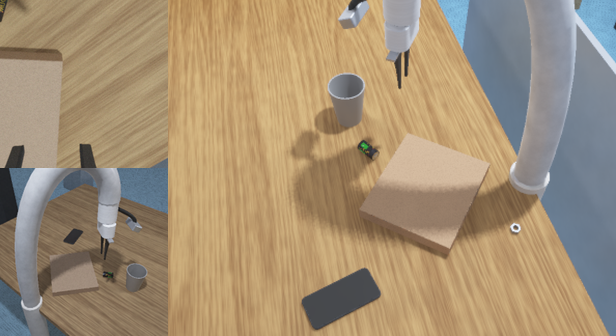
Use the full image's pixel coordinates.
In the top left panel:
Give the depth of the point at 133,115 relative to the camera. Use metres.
0.397 m
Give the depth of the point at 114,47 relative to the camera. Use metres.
0.351 m
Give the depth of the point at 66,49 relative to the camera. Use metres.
0.344 m
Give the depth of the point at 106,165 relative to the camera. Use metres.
0.431 m
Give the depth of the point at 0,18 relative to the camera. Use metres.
0.301 m
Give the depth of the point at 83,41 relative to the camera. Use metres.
0.342 m
